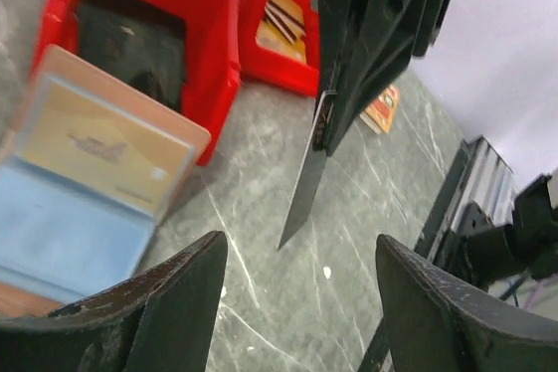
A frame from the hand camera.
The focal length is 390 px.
Query: Sideways, where's the gold card at (76, 135) compared to the fingertips?
A: right: 14.2 centimeters B: left: 14.2 centimeters
Result: B
Query: If I'm looking through this camera, how far away is the gold card at (76, 135)?
A: 23.6 centimeters B: 33.2 centimeters C: 46.6 centimeters
Result: A
